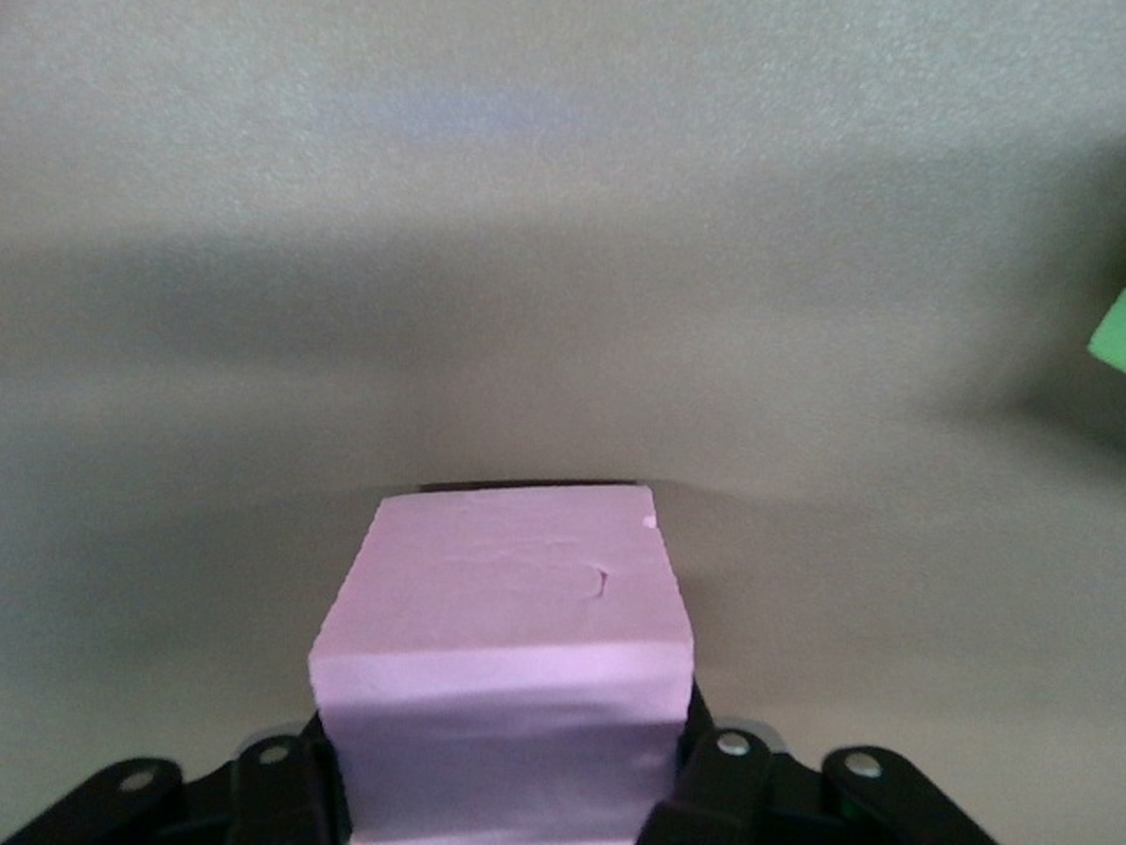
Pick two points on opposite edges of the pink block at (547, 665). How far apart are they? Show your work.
Real size ≈ 5.9 cm
Opposite edges: (310, 665), (692, 665)
Size in pixels = 692 - 310 = 382 px
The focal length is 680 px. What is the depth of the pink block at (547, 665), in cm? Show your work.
Depth = focal length · real size / size in pixels = 680 · 5.9 / 382 = 10.5 cm
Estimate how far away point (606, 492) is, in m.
0.156
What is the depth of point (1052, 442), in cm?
15.2
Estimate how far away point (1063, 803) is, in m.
0.190
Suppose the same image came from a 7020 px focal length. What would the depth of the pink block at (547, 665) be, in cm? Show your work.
Depth = focal length · real size / size in pixels = 7020 · 5.9 / 382 = 108.4 cm
